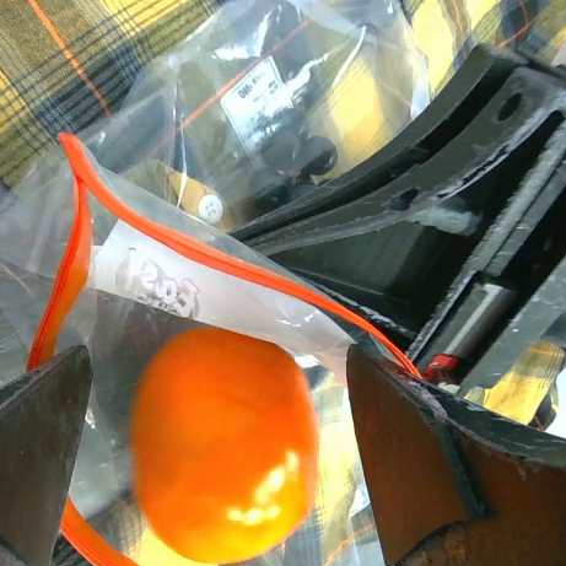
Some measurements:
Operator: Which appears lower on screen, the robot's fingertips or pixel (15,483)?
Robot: pixel (15,483)
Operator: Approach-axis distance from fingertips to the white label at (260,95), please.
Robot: roughly 14.0 cm
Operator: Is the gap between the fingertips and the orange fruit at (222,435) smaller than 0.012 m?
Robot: no
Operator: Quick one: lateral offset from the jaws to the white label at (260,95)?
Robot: right 2.1 cm
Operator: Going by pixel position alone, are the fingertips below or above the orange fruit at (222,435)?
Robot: above
